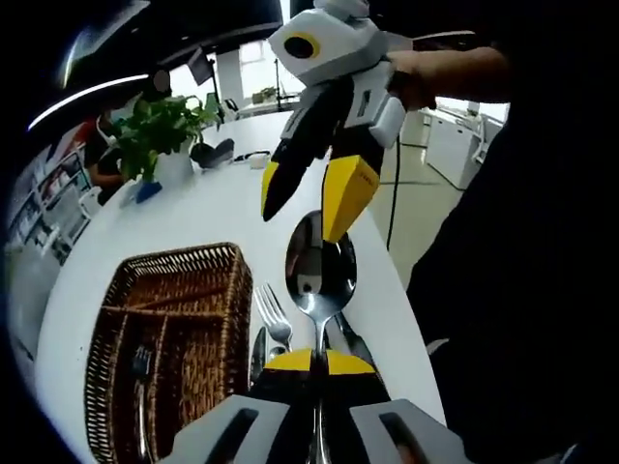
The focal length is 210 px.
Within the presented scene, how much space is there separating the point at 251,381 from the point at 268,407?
0.509 feet

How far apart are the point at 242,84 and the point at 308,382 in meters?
5.79

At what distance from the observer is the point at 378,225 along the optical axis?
1.47 metres

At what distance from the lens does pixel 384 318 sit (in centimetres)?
22.0

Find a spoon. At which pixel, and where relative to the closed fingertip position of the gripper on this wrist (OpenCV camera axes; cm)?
[321,265], offset (0.2, -4.3, -0.5)

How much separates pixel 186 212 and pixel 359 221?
1.263 feet

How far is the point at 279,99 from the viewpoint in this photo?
2149 millimetres

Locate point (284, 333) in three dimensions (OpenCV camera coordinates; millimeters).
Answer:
(-41, 90, 211)

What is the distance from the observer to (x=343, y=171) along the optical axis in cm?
10.0

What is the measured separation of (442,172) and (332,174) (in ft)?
8.39

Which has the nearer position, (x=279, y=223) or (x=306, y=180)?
(x=279, y=223)

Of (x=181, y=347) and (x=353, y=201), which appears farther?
(x=181, y=347)

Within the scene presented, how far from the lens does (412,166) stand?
2.19m

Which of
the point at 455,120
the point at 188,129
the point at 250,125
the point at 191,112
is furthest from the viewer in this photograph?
the point at 455,120

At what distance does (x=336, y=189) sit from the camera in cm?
10.3

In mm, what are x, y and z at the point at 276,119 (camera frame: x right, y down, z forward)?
(-305, -883, 1126)

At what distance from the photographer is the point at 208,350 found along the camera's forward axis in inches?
7.37

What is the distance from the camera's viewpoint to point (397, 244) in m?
1.33
